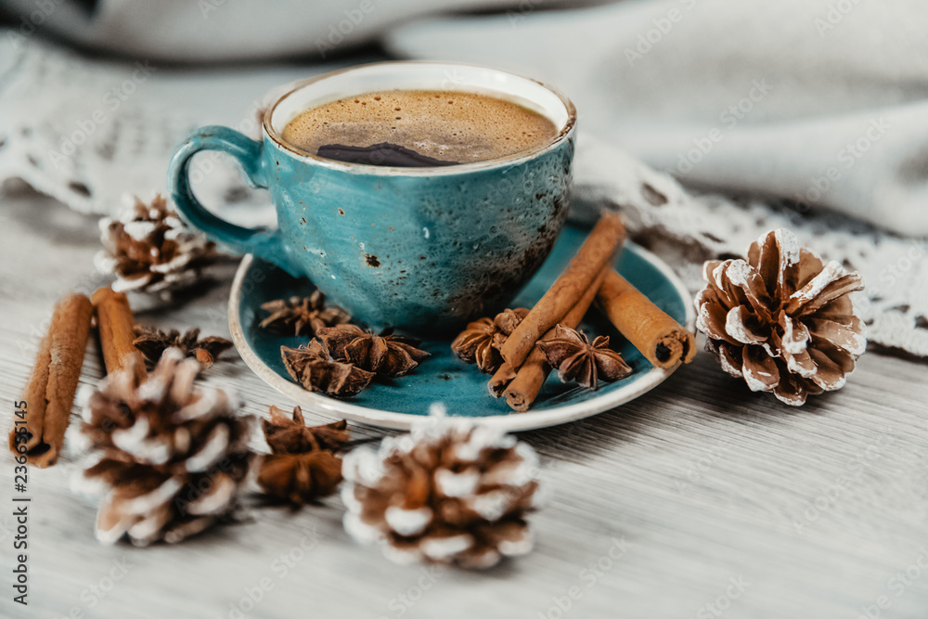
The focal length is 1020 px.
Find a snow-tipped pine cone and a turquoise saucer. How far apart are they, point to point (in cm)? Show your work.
Snow-tipped pine cone: pixel (444, 496), depth ≈ 24.1 cm
Turquoise saucer: pixel (444, 364), depth ≈ 31.7 cm
Difference in the image plane ≈ 2.7 cm
Depth difference = 31.7 - 24.1 = 7.6 cm
Straight-line distance = sqrt(difference in the image plane^2 + depth difference^2) = sqrt(2.7^2 + 7.6^2) = 8.1 cm
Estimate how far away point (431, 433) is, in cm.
24.7
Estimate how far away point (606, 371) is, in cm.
29.6
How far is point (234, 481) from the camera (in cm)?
25.7
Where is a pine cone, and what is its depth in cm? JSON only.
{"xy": [164, 454], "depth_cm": 24.3}
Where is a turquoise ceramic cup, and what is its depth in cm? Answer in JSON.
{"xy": [399, 210], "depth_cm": 28.8}
